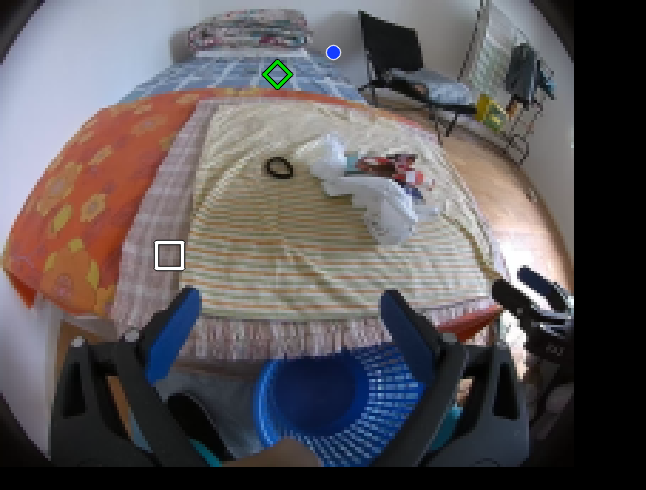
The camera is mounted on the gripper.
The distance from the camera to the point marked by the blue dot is 1338 millimeters.
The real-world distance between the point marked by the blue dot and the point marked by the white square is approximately 1881 millimeters.
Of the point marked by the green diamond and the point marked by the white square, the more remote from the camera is the point marked by the green diamond.
